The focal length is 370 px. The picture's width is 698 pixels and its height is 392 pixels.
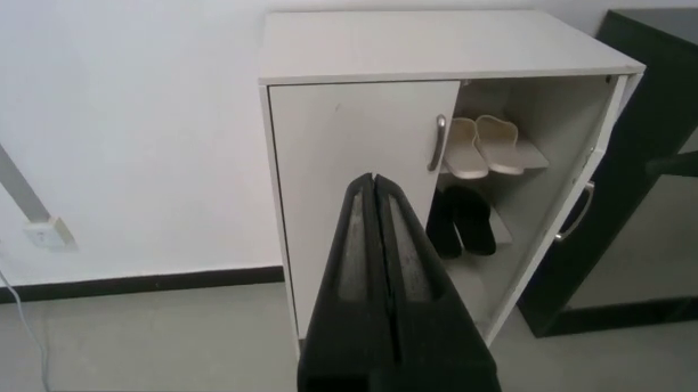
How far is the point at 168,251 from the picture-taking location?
40.32 inches

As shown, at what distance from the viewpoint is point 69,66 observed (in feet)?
2.25

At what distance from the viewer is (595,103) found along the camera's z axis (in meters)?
0.59

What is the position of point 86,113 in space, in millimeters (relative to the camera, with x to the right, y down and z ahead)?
(-532, -167, 747)

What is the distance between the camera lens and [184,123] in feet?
2.58

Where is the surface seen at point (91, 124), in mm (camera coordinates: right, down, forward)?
(-533, -148, 763)

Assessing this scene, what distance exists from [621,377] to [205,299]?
1.20 metres

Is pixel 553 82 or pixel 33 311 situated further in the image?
pixel 33 311

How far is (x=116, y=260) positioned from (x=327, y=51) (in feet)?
2.90

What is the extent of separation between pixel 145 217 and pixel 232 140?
330mm

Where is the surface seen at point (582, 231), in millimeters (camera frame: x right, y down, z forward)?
(533, 83, 852)

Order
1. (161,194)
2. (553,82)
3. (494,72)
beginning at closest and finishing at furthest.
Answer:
(494,72) → (553,82) → (161,194)

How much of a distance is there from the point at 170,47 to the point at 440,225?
2.186ft

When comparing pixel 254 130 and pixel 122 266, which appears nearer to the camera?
pixel 254 130

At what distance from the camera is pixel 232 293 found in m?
1.12

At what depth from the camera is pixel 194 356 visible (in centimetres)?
99.0

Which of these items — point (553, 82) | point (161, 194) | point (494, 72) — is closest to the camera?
point (494, 72)

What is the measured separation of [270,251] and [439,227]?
493mm

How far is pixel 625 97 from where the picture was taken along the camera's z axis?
55.4 centimetres

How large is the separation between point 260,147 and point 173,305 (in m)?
0.59

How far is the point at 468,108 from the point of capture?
862mm

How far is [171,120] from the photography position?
781 millimetres
